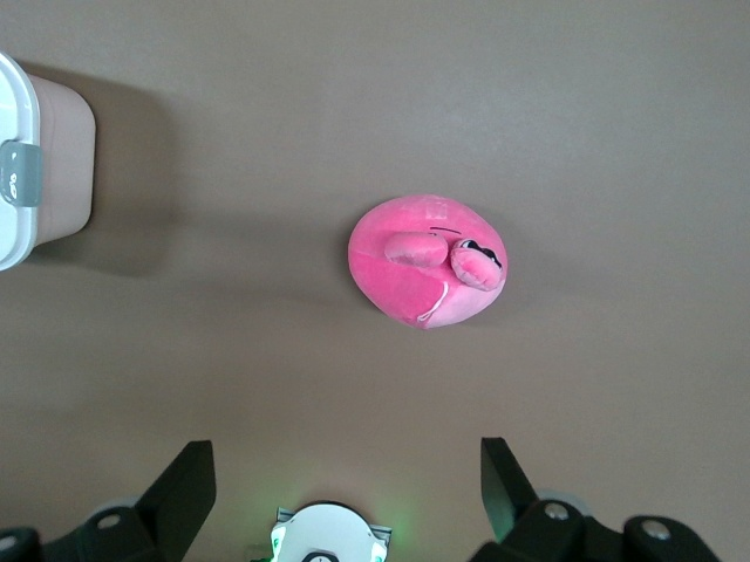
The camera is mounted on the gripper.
Question: Horizontal alignment with the round magenta plush toy requires moving which way, left or right?
A: right
B: left
Answer: A

Question: remaining end effector advance to the round magenta plush toy?
A: 0.268 metres
B: 0.535 metres
Answer: A

